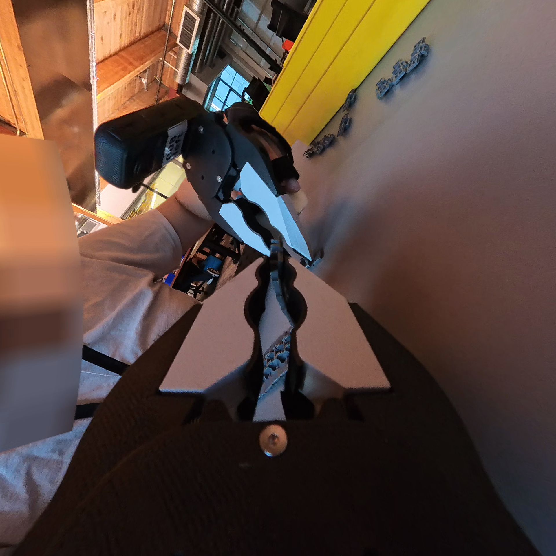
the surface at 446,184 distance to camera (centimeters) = 13.5
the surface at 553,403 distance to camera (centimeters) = 6.8
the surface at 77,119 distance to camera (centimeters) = 325.2
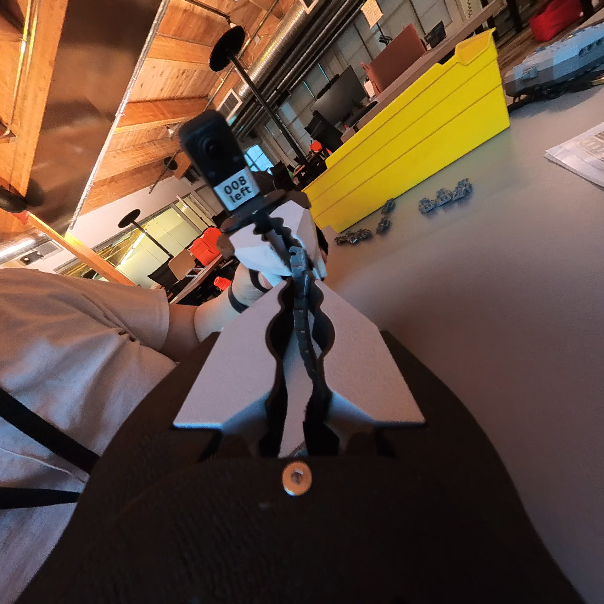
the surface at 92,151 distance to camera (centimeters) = 338.0
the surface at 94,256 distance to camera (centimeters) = 418.7
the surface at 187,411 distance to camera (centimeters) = 6.7
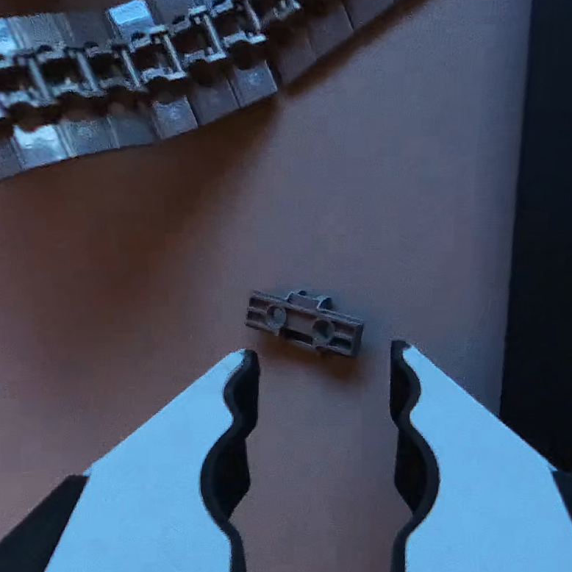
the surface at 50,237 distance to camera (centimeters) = 23.8
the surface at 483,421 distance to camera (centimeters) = 10.1
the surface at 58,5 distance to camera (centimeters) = 23.0
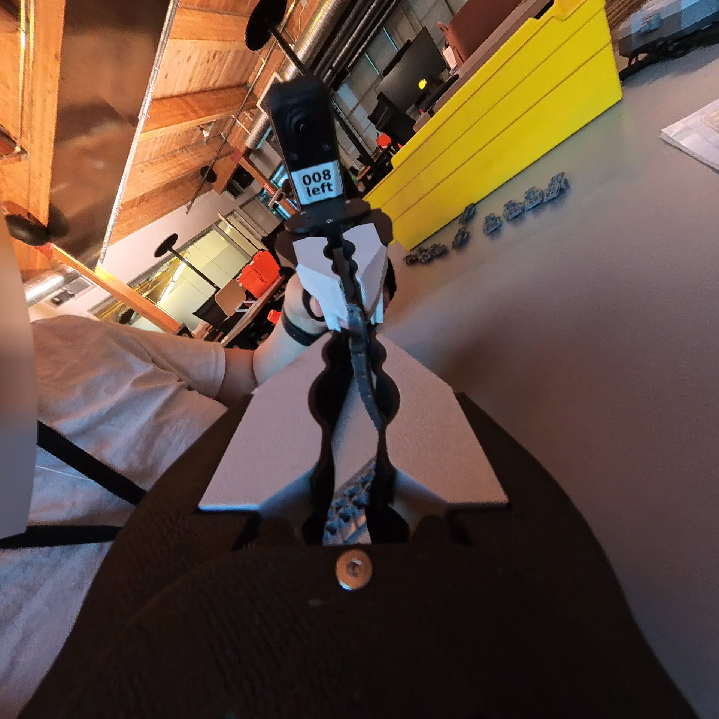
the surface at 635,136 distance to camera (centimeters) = 23.8
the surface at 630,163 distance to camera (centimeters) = 22.0
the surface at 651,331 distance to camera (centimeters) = 13.2
